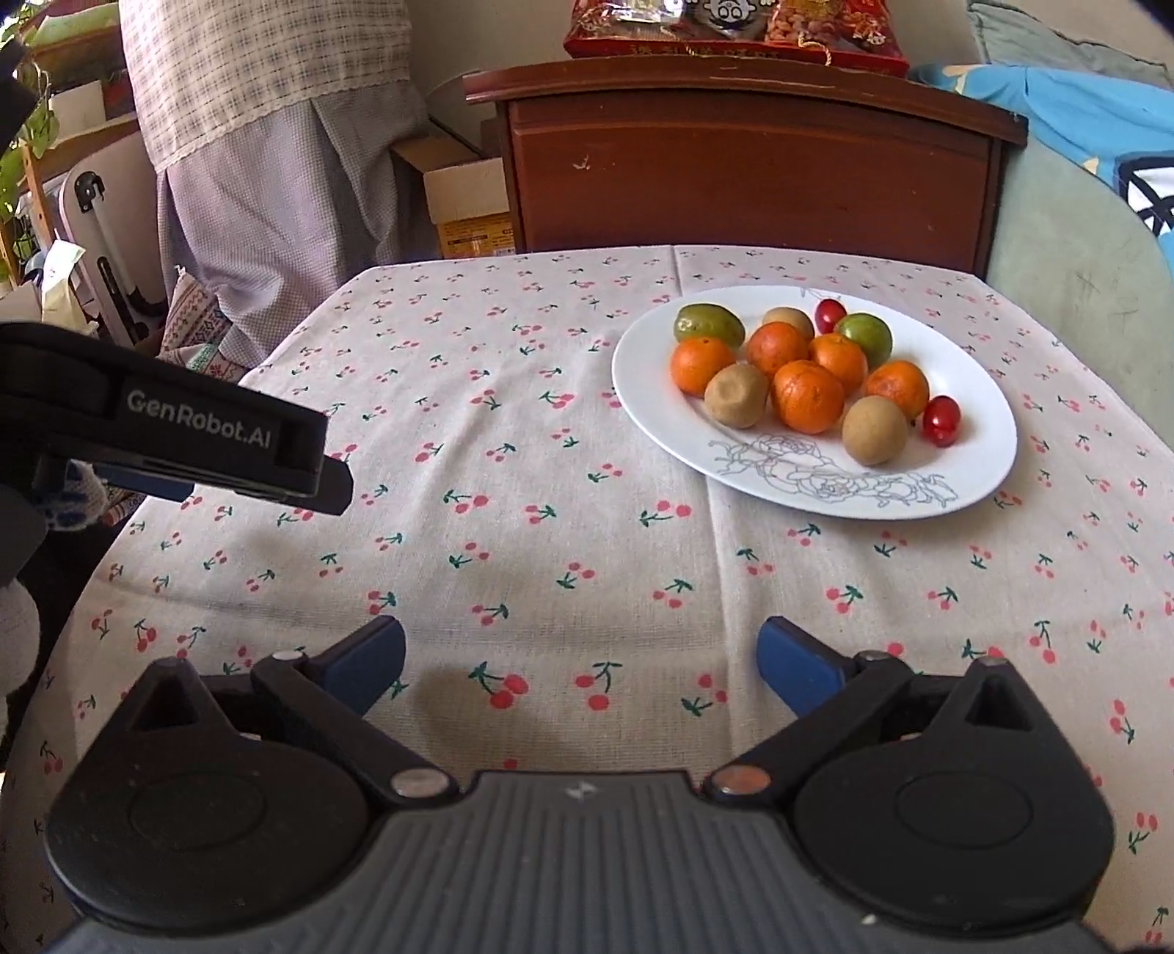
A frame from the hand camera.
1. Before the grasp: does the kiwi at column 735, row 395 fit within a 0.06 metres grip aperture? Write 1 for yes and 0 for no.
1
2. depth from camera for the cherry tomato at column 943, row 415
0.200 metres
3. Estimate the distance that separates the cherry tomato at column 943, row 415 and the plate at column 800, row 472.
0.081 metres
